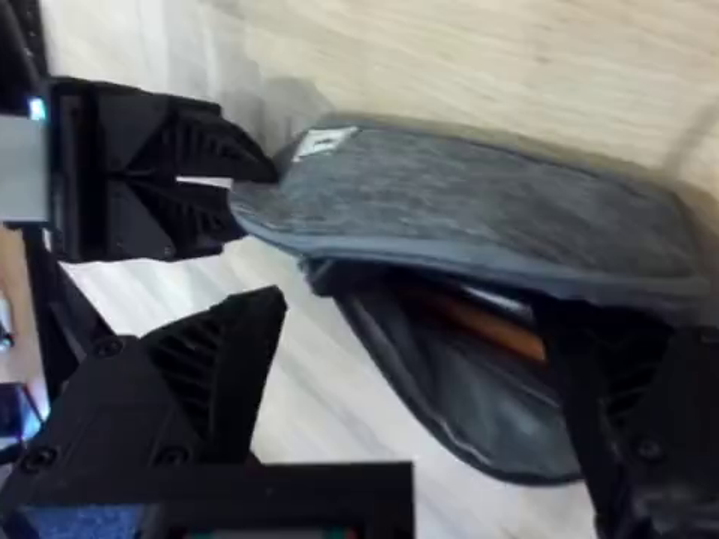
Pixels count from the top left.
From where the picture was taken, the spot at pixel <213, 151> is about 29.0 centimetres away.
The estimated distance from the spot at pixel <111, 348> to the spot at pixel <213, 151> is 16.4 centimetres.
Taking depth into account, the spot at pixel <153, 307> and the spot at pixel <474, 301> are 48.3 centimetres apart.
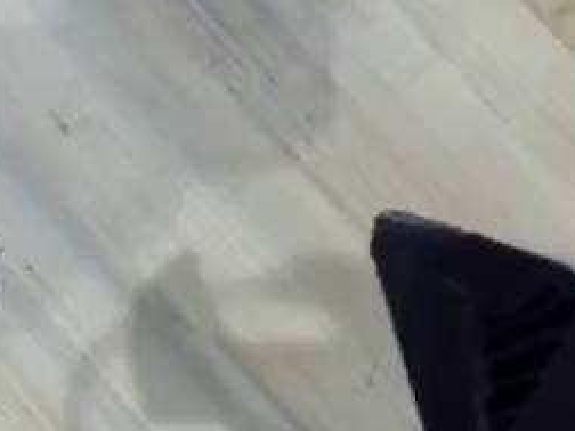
From where the picture was taken, the spot at pixel <96, 83> is about 42.4 centimetres away.
The estimated distance from the spot at pixel <96, 83> to the spot at pixel <311, 96> is 11.1 centimetres.
Taking depth into account, the spot at pixel <304, 174> and the spot at pixel <122, 83> are 10.5 centimetres apart.
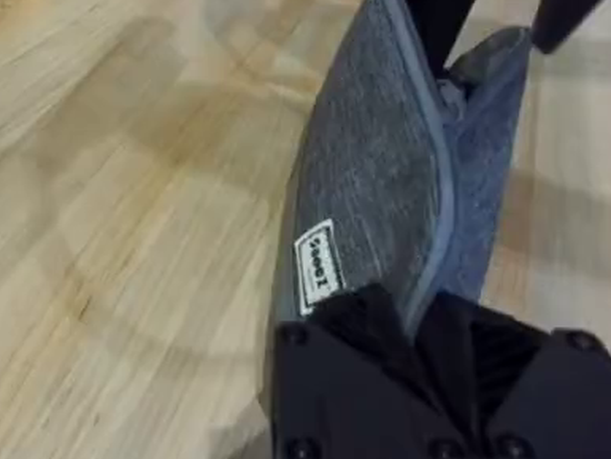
From where the picture was taken, the spot at pixel <310, 423> is about 11.1 centimetres away.
The estimated distance from the spot at pixel <218, 54> to the spot at pixel <2, 15> is 13.6 centimetres.
Taking depth into account, the spot at pixel <153, 88> and the spot at pixel <310, 423> are 27.8 centimetres apart.
